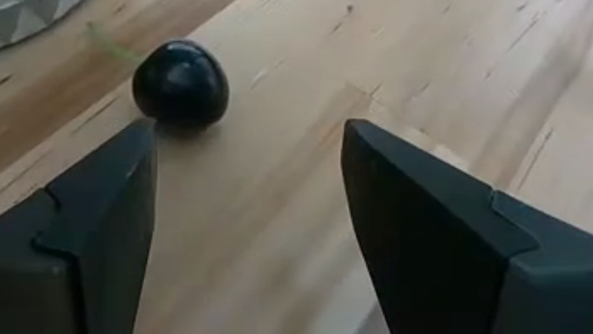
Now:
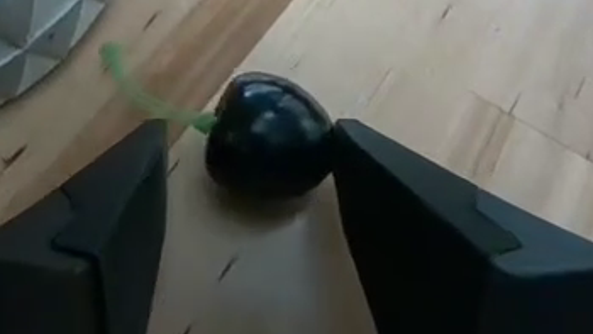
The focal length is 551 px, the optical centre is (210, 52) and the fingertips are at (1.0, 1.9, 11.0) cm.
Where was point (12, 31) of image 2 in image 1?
out of view
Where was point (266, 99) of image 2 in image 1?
[186, 54]
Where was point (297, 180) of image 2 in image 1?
[198, 112]
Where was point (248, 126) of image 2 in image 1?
[167, 68]
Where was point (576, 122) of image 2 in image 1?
[418, 108]
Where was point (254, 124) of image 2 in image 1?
[173, 68]
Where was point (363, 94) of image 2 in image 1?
[264, 69]
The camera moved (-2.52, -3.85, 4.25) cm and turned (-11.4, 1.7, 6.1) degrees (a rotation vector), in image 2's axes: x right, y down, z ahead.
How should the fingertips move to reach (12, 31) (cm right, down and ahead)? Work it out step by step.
In image 1: out of view, so can't triangulate
Depth ≈ 10.2 cm
Right of the camera = (x - centre x) * depth / focal length = (12 - 210) * 10.2 / 551 = -3.7 cm
Down from the camera = (y - centre y) * depth / focal length = (31 - 52) * 10.2 / 551 = -0.4 cm
From the fingertips = (right, down, depth) - fingertips = (-3.7, -0.4, 10.2) - (1.0, 1.9, 11.0) = (-4.7, -2.3, -0.8) cm
Would the fingertips close on that exact spot? no
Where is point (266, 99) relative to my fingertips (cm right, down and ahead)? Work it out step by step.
In image 1: (186, 54)
Lens distortion: small
With the camera's turn undone = (186, 54) rotated by (11.4, -1.7, -6.1) degrees = (163, -53)
Parallax in y = -53 - 99 = -152 px
Pixels from centre = -53 - 52 = -105 px
Depth = (focal length * move down - pixels from centre * move ahead) / parallax = (551 * (-3.85) - (-105) * 4.25) / (-152) = (-2121.35 - (-446.25)) / (-152) = -1675.1 / (-152) = 11.0 cm
Right of the camera = (x - centre x) * depth / focal length = (266 - 210) * 11.0 / 551 = 1.1 cm
Down from the camera = (y - centre y) * depth / focal length = (99 - 52) * 11.0 / 551 = 0.9 cm
From the fingertips = (right, down, depth) - fingertips = (1.1, 0.9, 11.0) - (1.0, 1.9, 11.0) = (0.1, -1.0, 0.0) cm
Would the fingertips close on that exact spot? yes
